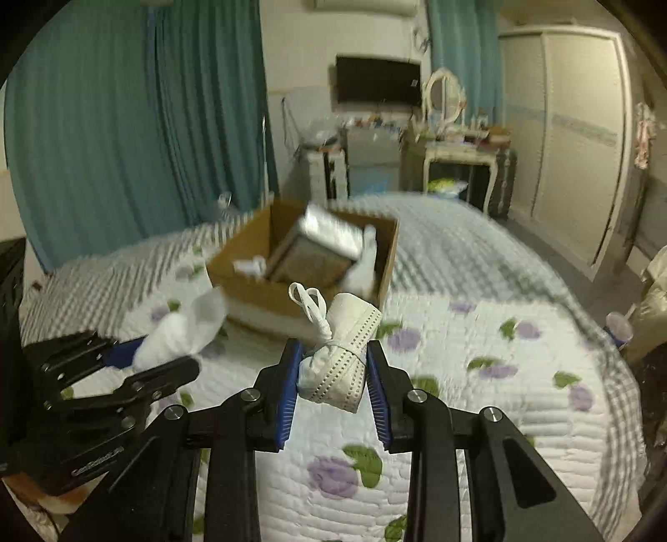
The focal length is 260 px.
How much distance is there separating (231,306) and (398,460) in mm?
267

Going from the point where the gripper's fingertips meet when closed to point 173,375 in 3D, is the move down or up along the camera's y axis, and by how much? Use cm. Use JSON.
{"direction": "down", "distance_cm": 2.0}

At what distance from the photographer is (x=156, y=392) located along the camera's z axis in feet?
0.355

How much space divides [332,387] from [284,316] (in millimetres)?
199

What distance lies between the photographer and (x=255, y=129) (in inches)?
70.34

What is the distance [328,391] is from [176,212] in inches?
89.64

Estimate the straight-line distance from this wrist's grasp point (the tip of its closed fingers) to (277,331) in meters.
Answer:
0.205

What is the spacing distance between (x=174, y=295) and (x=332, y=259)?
0.319 m

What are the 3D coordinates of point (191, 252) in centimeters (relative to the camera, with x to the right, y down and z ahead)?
(-30.9, -6.0, 49.7)

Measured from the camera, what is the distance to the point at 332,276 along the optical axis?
0.309m

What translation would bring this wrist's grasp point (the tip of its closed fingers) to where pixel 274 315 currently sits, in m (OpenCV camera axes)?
(-0.071, 0.006, 0.167)

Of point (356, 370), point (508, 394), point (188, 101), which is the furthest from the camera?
point (188, 101)

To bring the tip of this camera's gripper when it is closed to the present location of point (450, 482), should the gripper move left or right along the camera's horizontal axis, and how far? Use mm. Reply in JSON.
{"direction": "right", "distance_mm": 26}

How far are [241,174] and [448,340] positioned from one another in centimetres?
213.8

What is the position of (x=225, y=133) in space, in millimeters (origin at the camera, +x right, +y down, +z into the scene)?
(-882, -1188, 1704)

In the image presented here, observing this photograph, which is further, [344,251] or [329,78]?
[329,78]

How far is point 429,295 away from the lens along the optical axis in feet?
1.289

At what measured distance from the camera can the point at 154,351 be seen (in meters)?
0.131

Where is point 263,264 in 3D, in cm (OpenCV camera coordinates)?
(-10.3, -2.2, 36.7)

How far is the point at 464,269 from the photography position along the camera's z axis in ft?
1.381

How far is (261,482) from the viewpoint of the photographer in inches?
6.92

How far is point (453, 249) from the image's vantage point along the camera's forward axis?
18.25 inches

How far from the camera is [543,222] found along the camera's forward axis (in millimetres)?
1688

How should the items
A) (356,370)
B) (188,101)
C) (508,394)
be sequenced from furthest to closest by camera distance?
(188,101) → (508,394) → (356,370)

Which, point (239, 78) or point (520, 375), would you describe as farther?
point (239, 78)

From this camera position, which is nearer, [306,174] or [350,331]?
[350,331]

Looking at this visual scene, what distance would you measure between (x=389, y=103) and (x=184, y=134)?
5.661 ft
